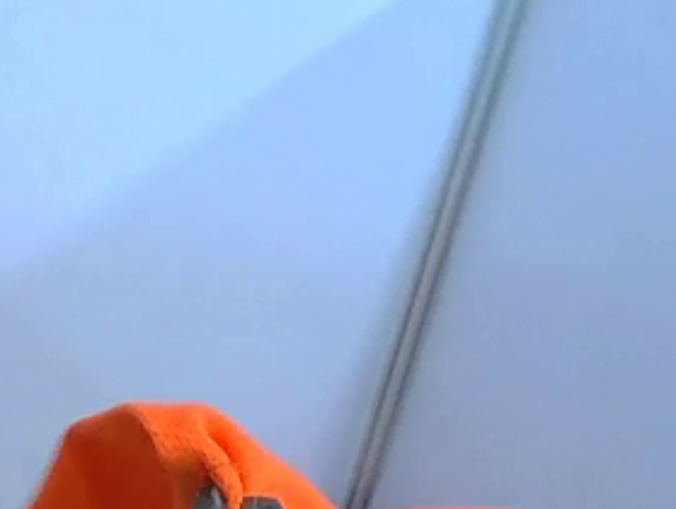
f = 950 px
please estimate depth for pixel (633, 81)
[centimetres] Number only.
108.2
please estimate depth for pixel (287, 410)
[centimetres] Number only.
120.3
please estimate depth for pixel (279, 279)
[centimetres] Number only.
112.8
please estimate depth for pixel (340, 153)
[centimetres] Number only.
112.3
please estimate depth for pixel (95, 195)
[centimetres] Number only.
94.5
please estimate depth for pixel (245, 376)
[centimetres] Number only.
114.3
